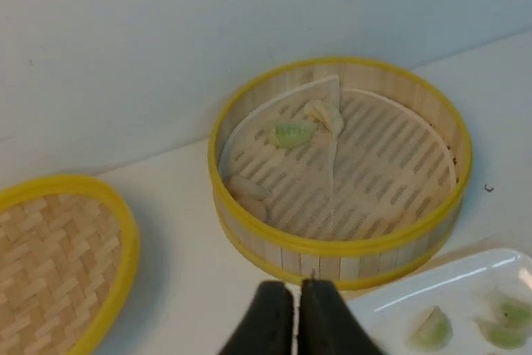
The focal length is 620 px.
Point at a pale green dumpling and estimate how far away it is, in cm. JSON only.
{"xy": [432, 336], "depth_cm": 53.0}
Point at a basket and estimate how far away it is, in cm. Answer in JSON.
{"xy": [350, 221], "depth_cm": 58.8}
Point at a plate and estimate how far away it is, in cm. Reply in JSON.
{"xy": [453, 286], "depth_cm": 56.3}
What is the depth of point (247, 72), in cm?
67.0
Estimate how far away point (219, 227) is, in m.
0.633
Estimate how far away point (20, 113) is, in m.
0.592
